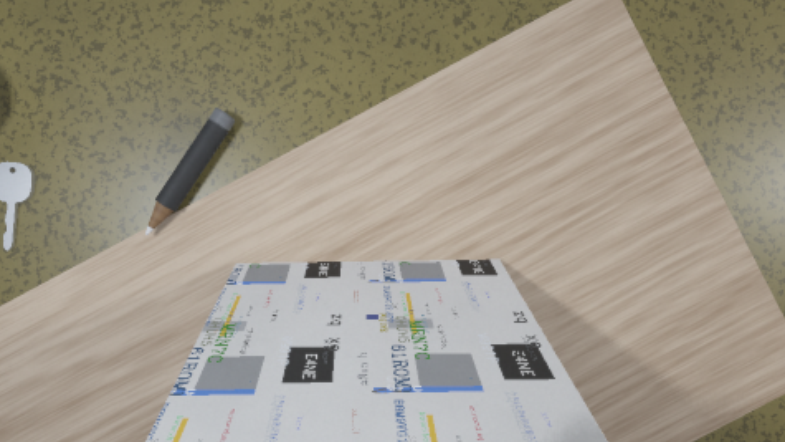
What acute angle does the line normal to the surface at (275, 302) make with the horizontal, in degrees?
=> 24 deg
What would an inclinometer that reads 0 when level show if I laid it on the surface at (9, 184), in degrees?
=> 0 deg
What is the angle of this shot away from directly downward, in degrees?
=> 5 deg
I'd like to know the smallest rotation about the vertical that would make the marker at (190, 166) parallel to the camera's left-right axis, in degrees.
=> 56 deg
